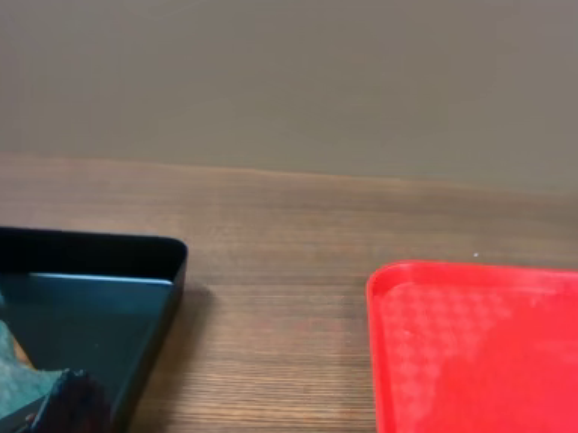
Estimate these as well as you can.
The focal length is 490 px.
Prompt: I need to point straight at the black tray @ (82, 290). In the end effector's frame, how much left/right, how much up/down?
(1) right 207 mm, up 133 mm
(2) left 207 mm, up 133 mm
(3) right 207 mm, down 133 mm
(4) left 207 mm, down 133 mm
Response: 4

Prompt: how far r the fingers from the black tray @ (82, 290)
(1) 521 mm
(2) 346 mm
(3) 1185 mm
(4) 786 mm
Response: 2

